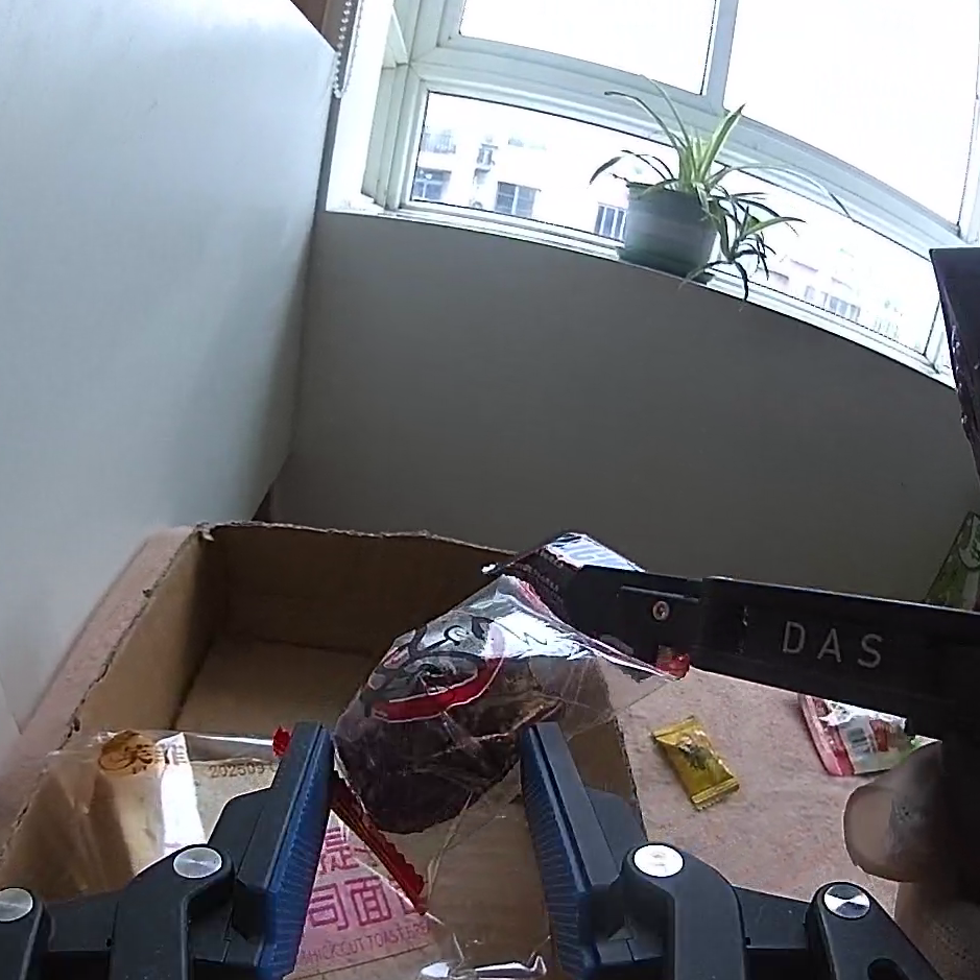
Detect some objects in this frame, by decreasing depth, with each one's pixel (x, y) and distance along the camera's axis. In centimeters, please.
- green potted plant: [688, 221], 69.8 cm
- yellow snack packet: [706, 779], 27.0 cm

